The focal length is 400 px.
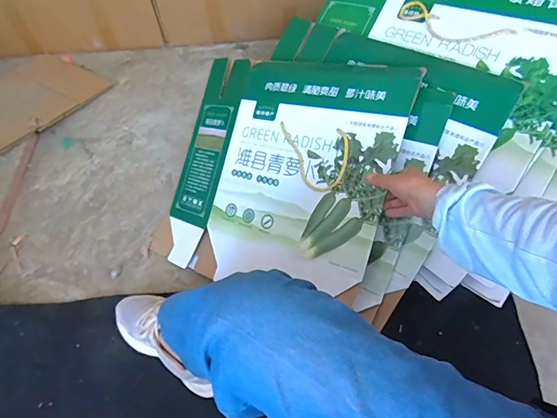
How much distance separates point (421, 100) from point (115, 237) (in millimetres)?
672

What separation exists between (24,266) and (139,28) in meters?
0.727

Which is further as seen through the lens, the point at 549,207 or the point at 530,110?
the point at 530,110

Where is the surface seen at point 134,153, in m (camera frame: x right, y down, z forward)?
(-0.360, -0.138, 1.000)

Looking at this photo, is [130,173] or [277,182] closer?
[277,182]

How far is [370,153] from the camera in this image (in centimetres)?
65.6

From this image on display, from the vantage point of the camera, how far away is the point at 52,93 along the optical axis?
1.080 m

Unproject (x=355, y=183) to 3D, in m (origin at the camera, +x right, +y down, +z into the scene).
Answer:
(0.128, -0.041, 0.661)

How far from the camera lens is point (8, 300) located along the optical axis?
31.60 inches

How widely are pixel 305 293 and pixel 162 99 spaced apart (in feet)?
2.971

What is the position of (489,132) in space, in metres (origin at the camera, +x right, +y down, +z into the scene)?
(0.326, -0.118, 0.619)

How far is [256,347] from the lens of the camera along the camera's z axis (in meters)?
0.313

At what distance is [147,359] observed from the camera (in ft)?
2.360

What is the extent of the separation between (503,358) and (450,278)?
0.705ft

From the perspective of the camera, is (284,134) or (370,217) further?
(284,134)

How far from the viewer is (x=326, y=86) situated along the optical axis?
0.722 meters

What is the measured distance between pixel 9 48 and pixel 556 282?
1441 millimetres

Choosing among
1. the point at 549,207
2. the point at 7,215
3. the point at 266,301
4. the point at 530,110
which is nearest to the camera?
the point at 266,301

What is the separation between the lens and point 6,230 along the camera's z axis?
89.0 centimetres

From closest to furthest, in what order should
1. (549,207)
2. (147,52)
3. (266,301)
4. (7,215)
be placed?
(266,301), (549,207), (7,215), (147,52)

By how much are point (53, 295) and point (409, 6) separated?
88.1cm

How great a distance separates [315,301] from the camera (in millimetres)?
336

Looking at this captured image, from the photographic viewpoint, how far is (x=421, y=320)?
0.732 m
